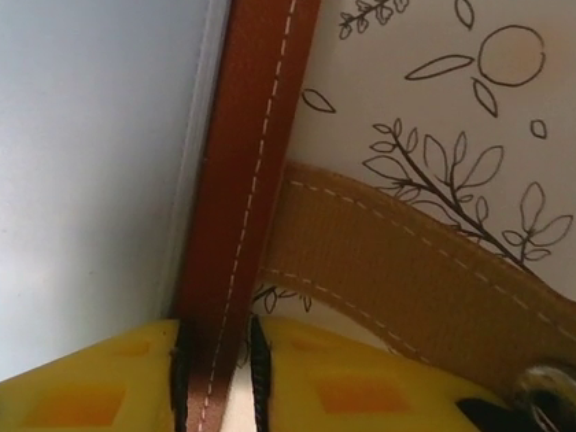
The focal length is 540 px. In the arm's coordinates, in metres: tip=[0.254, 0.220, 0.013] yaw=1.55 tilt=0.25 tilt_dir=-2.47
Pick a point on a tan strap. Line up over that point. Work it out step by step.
Tan strap: at (416, 262)
Going straight down, the gripper lands at: (220, 342)
Offset right in the picture ~ 0.030 m
Offset up in the picture ~ 0.020 m
Picture right, in the arm's axes = (cos(yaw), sin(yaw)) = (cos(1.55), sin(1.55)) = (0.021, 1.000)
Picture up, in the arm's axes = (-sin(yaw), cos(yaw)) = (-1.000, 0.021)
Move = offset right * picture right + offset up * picture up = 0.030 * (0.021, 1.000) + 0.020 * (-1.000, 0.021) = (-0.019, 0.030) m
Goal = tip + move = (0.254, 0.220) + (-0.019, 0.030) = (0.235, 0.250) m
Distance to move = sqrt((-0.019)**2 + 0.030**2) = 0.036 m
Lined up already (within 0.02 m)? 0.036 >= 0.02, so no
